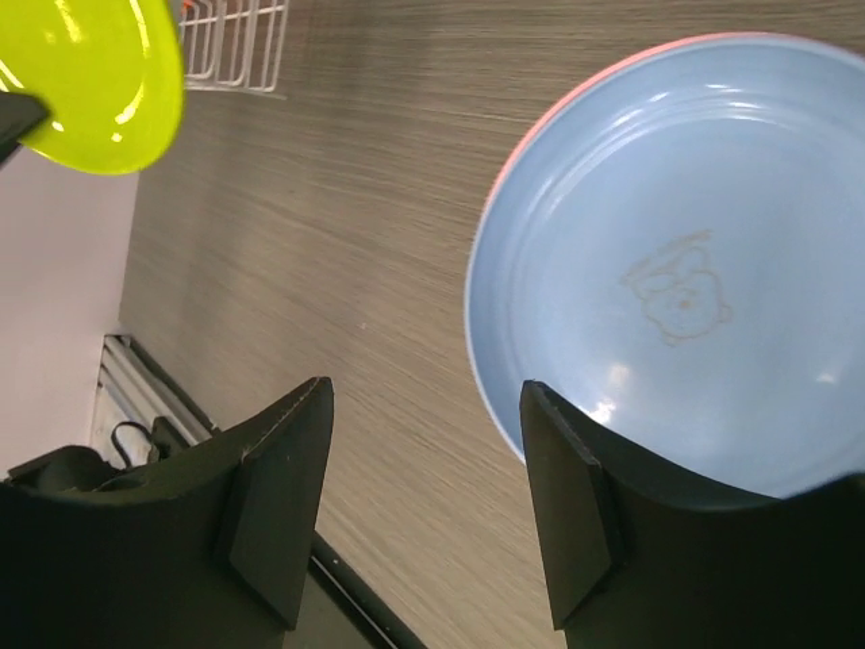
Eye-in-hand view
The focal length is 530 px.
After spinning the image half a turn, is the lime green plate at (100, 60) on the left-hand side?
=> no
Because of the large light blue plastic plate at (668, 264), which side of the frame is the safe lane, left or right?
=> left
